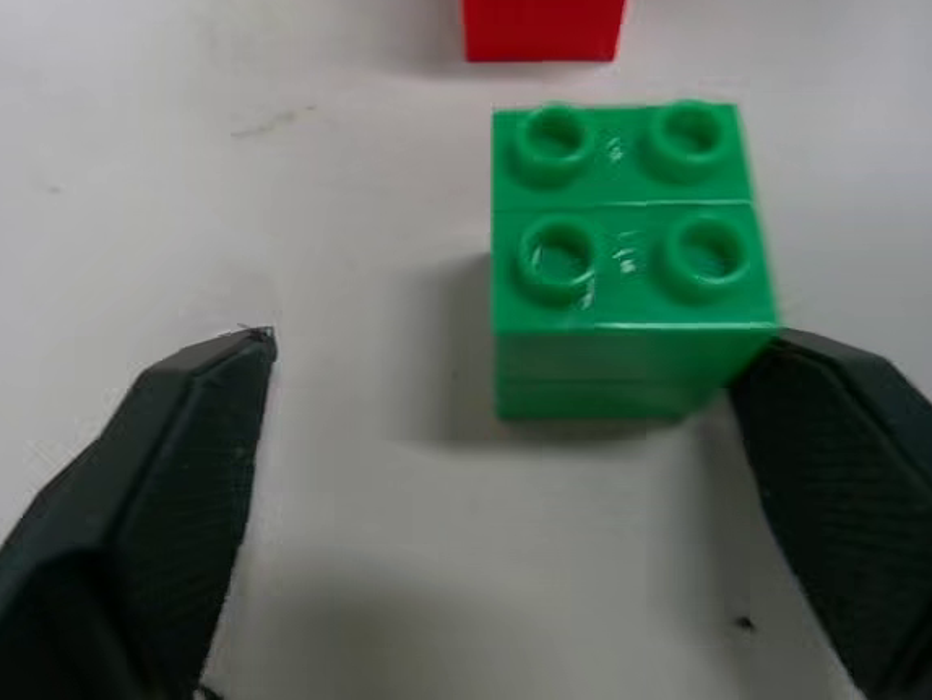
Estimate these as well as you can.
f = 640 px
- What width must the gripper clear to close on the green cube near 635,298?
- Approximately 32 mm.
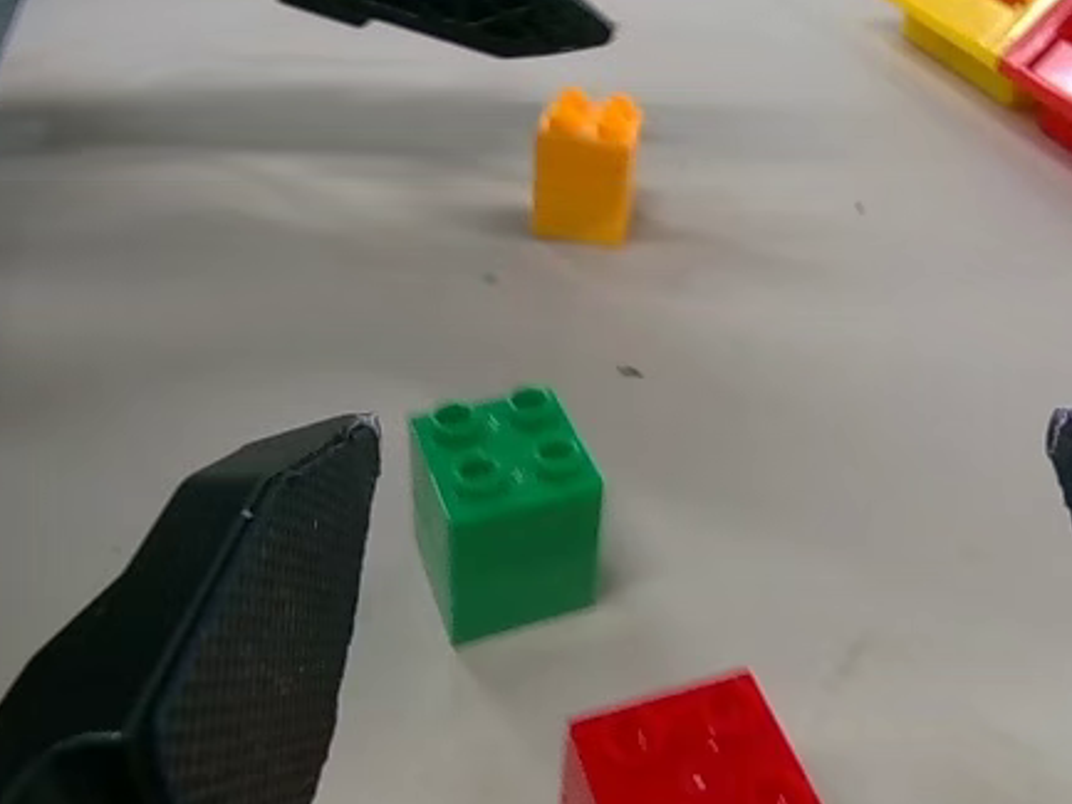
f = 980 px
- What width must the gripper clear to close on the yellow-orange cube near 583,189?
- Approximately 29 mm.
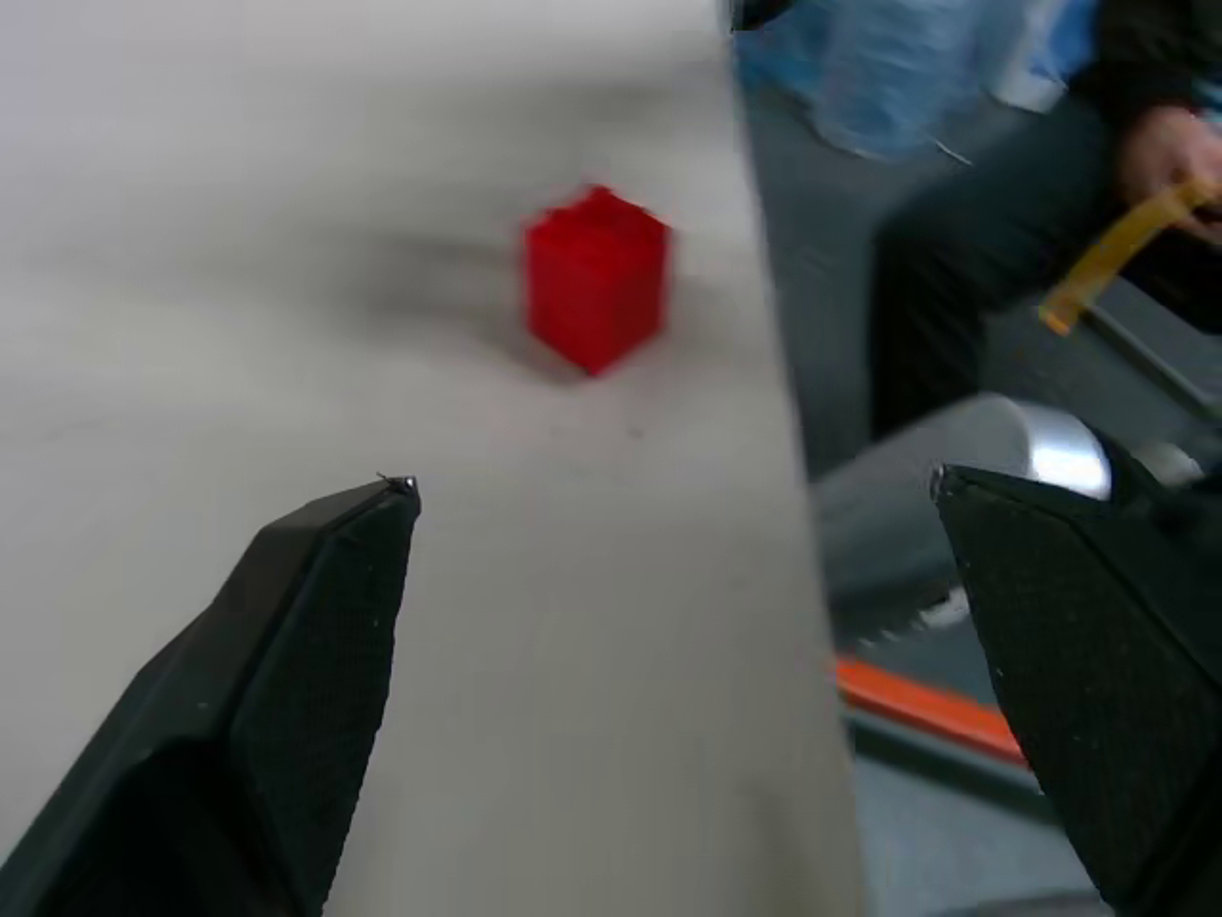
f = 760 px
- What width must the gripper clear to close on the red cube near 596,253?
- Approximately 39 mm.
